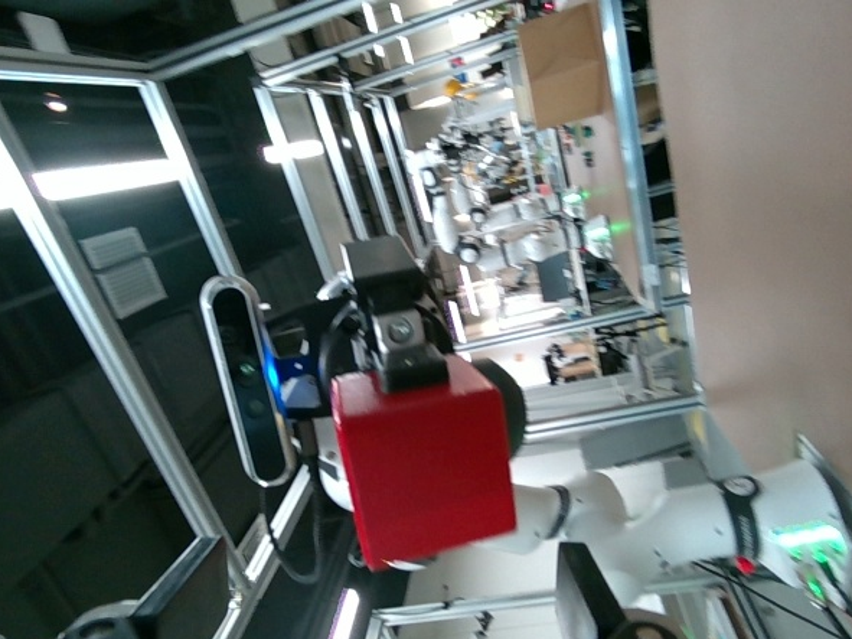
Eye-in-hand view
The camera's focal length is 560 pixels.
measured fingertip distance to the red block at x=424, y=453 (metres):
0.030
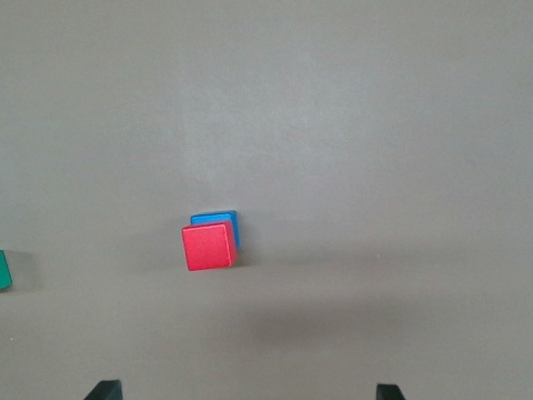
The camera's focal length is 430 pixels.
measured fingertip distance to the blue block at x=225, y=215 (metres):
0.369
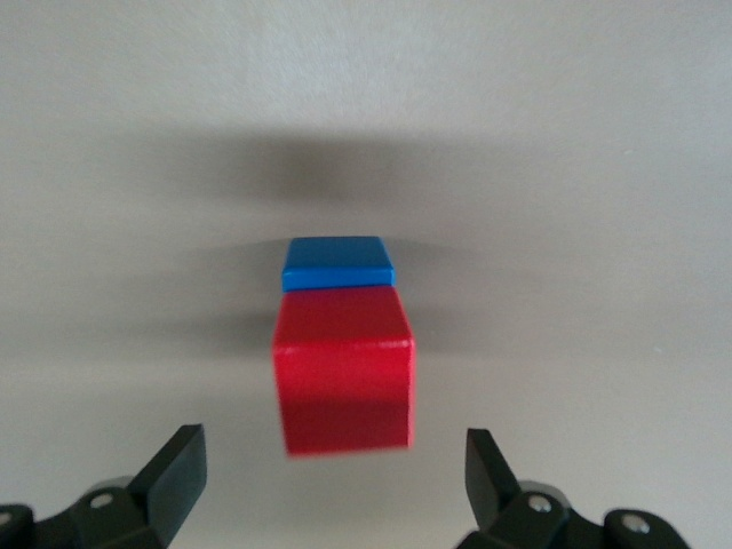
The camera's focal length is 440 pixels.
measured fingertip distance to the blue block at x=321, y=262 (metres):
0.075
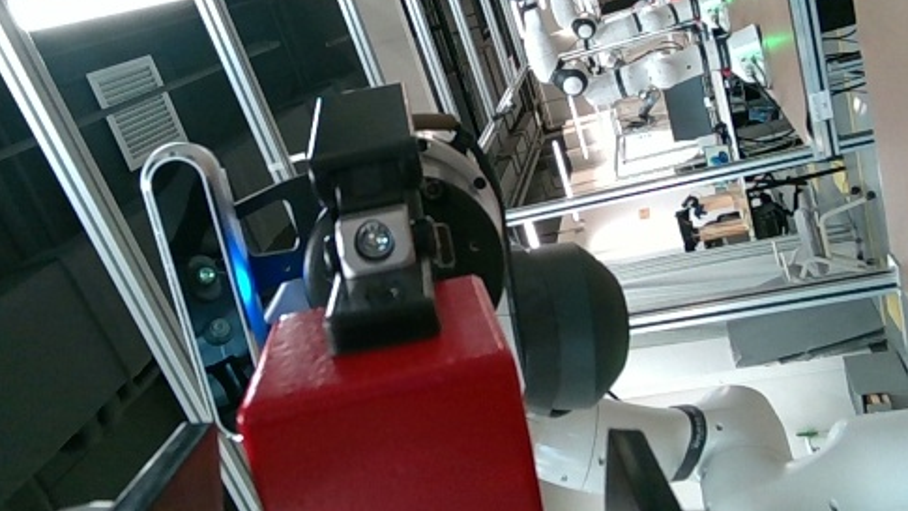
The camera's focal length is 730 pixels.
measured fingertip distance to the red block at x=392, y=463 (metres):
0.027
